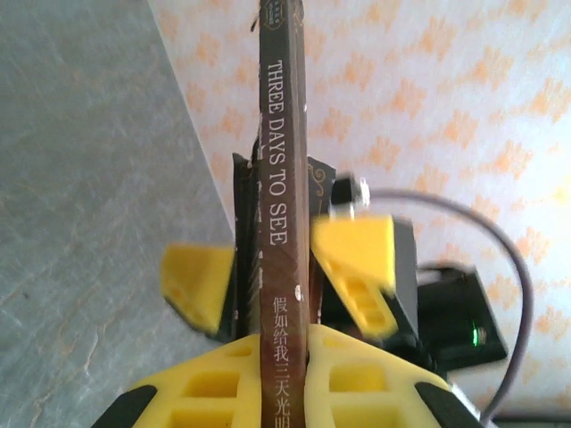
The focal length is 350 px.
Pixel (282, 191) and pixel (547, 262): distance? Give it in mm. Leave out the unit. 656
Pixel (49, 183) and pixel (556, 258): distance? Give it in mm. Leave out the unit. 710
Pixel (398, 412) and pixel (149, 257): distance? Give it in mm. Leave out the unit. 431
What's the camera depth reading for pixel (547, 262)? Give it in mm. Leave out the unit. 561
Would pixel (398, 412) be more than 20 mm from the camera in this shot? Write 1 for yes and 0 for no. 1
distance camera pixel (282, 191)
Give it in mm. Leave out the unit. 73
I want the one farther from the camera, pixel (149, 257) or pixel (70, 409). pixel (149, 257)
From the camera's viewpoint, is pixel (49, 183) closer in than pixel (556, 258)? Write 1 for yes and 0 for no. 1
